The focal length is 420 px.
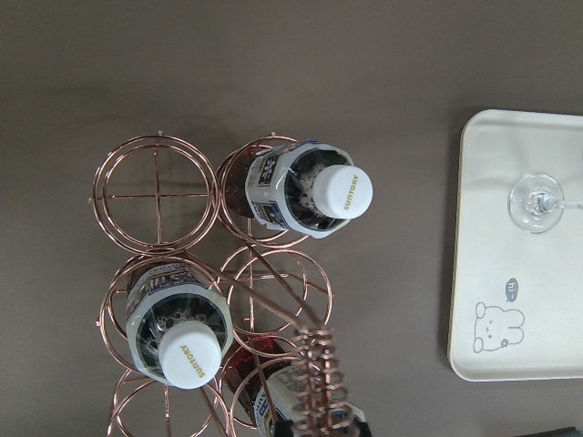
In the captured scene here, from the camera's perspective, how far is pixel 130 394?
17.00 inches

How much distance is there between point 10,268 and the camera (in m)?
0.413

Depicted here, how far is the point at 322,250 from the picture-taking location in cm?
45.6

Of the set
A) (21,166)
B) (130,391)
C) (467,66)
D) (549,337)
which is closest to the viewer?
(21,166)

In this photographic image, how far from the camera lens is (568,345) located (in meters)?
0.505

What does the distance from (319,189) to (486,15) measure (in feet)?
1.162

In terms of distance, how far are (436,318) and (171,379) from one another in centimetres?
33.6

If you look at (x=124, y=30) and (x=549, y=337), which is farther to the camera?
(x=549, y=337)

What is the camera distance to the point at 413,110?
1.510ft

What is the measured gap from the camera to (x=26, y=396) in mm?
422

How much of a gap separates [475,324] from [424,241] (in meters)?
0.115

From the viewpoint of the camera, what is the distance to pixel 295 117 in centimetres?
44.3

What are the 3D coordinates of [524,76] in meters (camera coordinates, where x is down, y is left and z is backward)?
(-0.162, -0.261, -0.475)

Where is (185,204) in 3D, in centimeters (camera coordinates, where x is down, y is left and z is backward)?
(-1.7, 10.9, -43.3)

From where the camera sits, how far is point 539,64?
0.477m

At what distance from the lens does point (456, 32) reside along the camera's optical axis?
0.461m

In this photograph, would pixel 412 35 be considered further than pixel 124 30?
Yes

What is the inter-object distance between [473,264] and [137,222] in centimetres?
36.9

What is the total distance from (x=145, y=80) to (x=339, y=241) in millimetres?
258

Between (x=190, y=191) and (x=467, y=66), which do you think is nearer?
(x=190, y=191)

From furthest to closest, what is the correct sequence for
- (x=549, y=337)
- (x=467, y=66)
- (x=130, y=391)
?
(x=549, y=337) > (x=467, y=66) > (x=130, y=391)

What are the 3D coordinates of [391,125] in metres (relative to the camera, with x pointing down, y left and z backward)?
(-0.104, -0.107, -0.458)

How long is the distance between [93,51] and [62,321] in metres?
0.269
